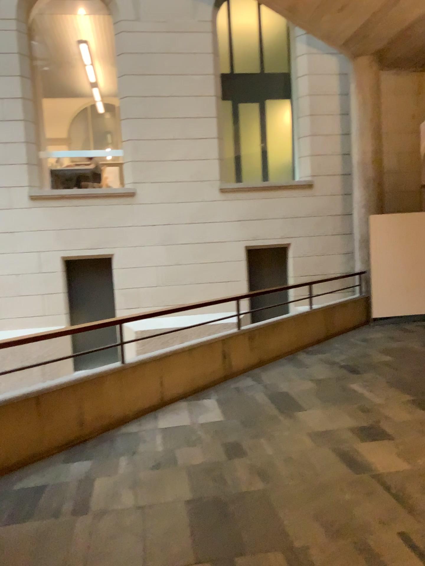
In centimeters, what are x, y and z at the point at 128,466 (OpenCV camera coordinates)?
(-62, 135, 341)

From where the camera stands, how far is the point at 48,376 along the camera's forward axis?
154 inches

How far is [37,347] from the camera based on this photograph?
3.78 metres

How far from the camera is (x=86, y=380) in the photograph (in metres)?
4.06

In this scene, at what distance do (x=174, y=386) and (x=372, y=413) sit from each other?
1.94 meters

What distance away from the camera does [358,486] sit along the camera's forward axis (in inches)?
116

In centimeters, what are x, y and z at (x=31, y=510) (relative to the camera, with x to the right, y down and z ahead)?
(-113, 142, 289)

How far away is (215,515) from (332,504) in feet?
2.28

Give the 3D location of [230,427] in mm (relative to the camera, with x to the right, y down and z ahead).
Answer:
(146, 1258, 4051)

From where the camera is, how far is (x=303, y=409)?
171 inches

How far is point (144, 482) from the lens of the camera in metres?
3.16

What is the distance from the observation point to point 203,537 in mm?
2516

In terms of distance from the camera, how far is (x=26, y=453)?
3609 mm

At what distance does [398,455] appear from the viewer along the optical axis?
3324 mm

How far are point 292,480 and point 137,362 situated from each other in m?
2.02

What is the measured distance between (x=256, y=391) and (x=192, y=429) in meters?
1.10
